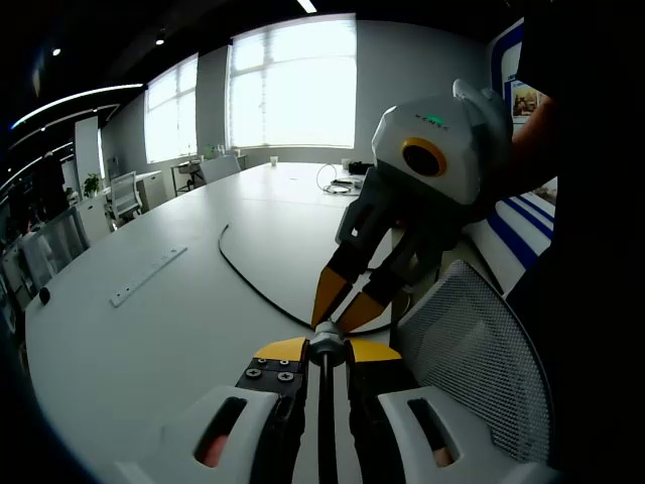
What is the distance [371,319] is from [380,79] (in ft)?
8.253

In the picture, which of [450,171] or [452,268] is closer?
[450,171]

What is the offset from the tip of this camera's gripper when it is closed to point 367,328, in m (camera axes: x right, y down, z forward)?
(0.066, 0.082, 0.219)

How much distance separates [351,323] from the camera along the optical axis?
143 mm

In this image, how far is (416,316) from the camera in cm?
29.1

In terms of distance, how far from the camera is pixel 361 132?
6.981 ft

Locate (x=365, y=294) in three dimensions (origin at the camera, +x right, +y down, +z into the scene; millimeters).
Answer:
(27, 35, 143)

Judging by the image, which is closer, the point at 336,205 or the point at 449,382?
the point at 449,382

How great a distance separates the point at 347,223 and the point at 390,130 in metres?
0.076

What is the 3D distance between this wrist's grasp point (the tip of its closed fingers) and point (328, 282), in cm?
4.8

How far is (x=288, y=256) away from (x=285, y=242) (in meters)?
0.071

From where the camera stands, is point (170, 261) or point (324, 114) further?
point (324, 114)

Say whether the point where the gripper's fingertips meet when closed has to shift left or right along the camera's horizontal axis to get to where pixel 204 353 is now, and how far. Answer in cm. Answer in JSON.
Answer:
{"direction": "left", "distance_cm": 19.7}

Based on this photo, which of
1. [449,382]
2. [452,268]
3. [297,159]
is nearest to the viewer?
[449,382]

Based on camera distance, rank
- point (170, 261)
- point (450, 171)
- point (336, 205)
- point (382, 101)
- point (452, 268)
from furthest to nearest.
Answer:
point (382, 101) → point (336, 205) → point (170, 261) → point (452, 268) → point (450, 171)

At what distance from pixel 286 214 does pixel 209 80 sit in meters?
3.247

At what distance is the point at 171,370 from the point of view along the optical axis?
22.4 cm

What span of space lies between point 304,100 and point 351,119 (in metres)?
0.631

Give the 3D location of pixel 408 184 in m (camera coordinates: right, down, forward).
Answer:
(0.056, -0.041, 0.132)

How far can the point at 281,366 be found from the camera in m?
0.080

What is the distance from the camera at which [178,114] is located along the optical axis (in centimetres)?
260.0

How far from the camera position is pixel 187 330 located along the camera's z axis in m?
0.300

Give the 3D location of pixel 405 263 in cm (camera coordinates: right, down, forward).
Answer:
(5.4, 1.3, 13.8)

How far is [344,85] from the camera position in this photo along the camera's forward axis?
1.961 m

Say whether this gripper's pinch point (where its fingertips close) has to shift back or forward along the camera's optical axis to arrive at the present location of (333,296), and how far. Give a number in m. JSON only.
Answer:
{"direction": "forward", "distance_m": 0.035}

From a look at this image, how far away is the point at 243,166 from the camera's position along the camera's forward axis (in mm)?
2687

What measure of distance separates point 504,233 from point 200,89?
4.401 meters
